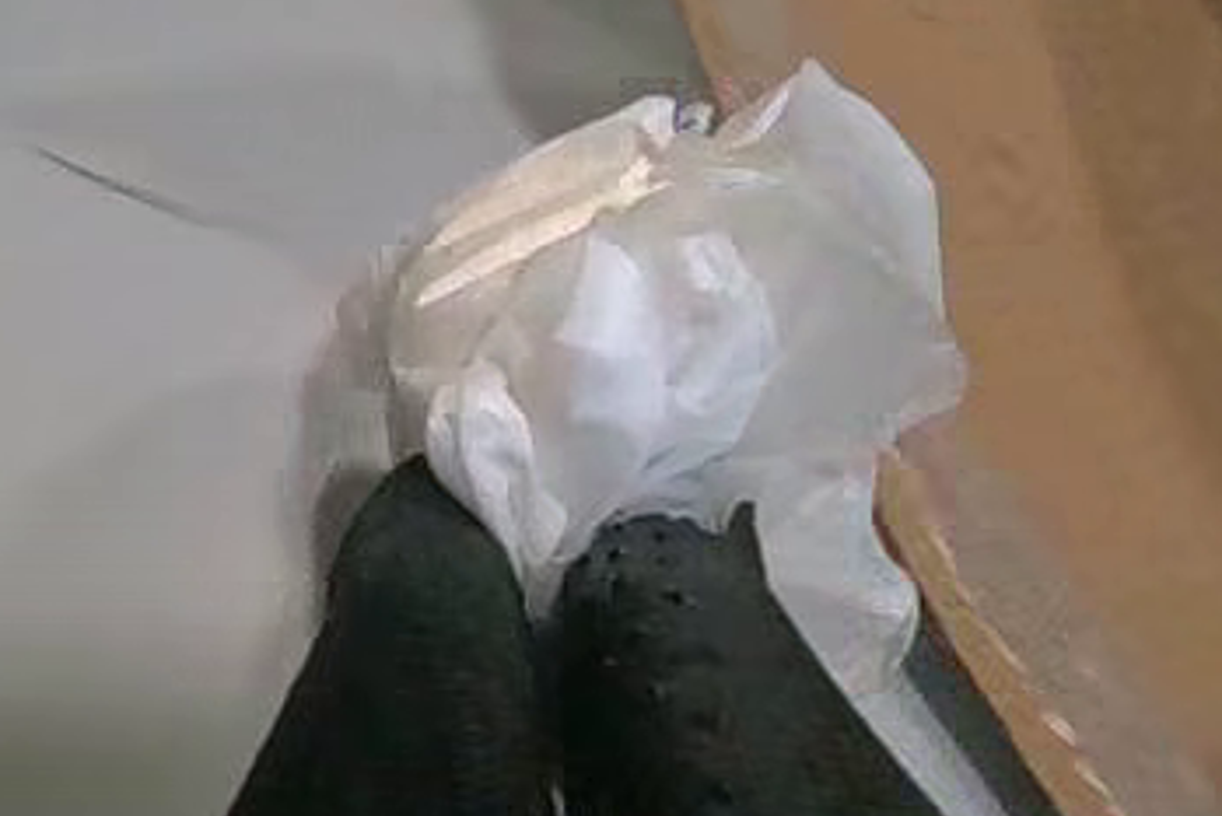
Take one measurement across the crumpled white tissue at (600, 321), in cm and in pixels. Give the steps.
Actual span ~ 4.5 cm
Edges: (376, 271), (953, 402)
Span in the image = sqrt((953 - 376)**2 + (402 - 271)**2) = 592 px
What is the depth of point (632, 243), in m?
0.094
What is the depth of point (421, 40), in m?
0.202
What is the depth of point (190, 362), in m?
0.154
